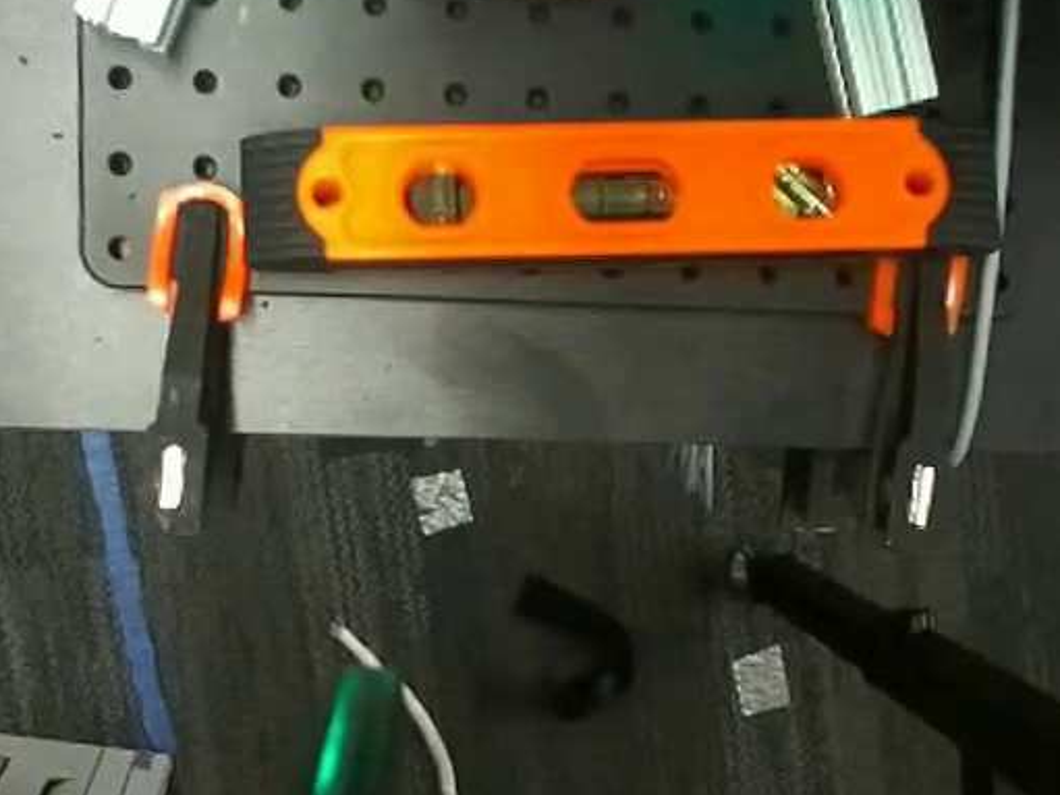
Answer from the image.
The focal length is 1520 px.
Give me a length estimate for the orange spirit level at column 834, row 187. approximately 24.3cm
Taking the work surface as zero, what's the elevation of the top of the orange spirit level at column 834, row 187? approximately 2.1cm
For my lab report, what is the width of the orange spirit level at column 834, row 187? approximately 4.2cm
